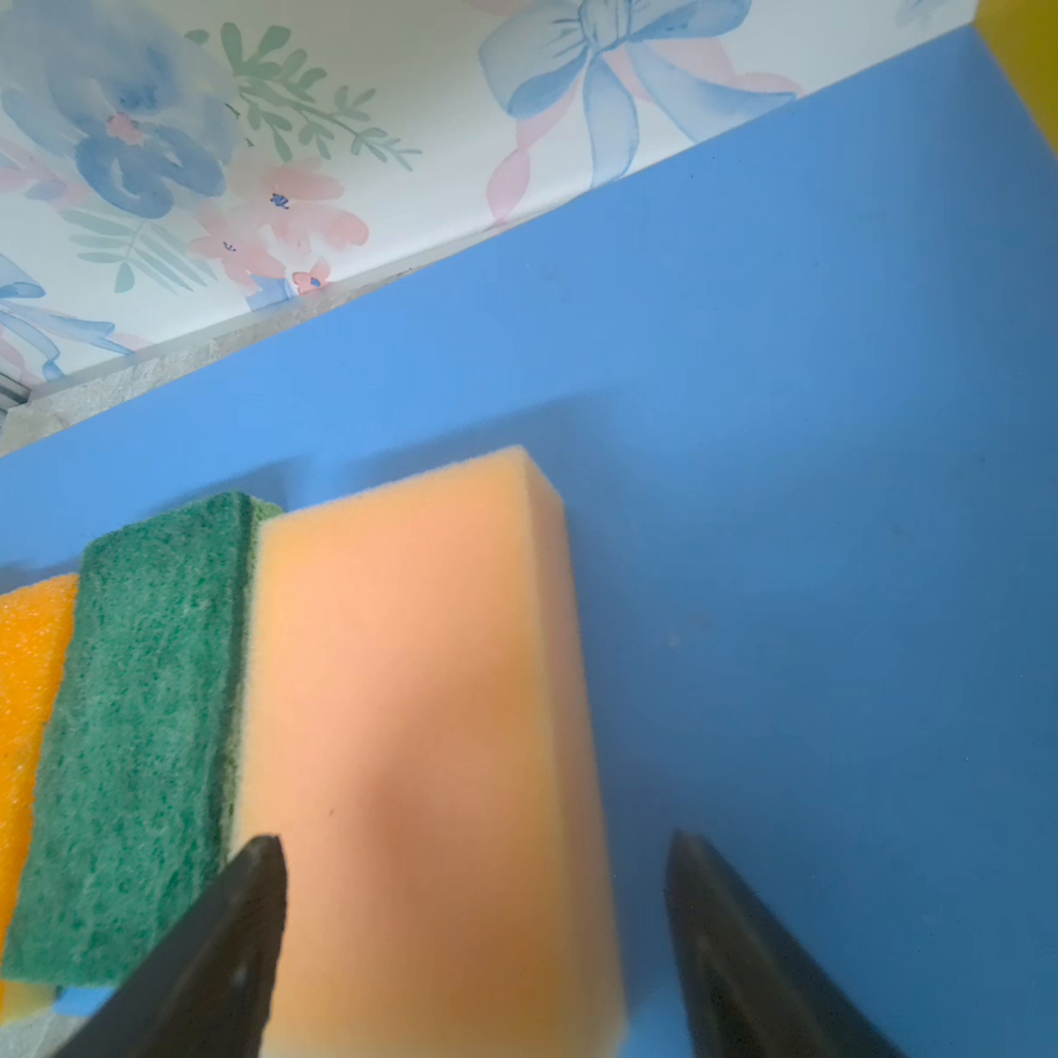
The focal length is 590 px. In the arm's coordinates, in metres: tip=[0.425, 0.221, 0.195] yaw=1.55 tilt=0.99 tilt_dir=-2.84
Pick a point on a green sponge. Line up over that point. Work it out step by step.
Green sponge: pixel (128, 828)
Spot straight below the gripper: (482, 865)
Offset right in the image ≈ -0.101 m
Offset up in the image ≈ 0.006 m
Image right, in the arm's axes = (cos(yaw), sin(yaw)) = (cos(1.55), sin(1.55)) = (0.021, 1.000)
Image up, in the arm's axes = (-sin(yaw), cos(yaw)) = (-1.000, 0.021)
Move = offset right × image right + offset up × image up = -0.101 × (0.021, 1.000) + 0.006 × (-1.000, 0.021) = (-0.008, -0.101) m
New position = tip + move = (0.425, 0.221) + (-0.008, -0.101) = (0.417, 0.120) m
Length of the move = √((-0.008)² + (-0.101)²) = 0.101 m
Lined up to begin with (within 0.02 m)? 0.101 ≥ 0.02, so no
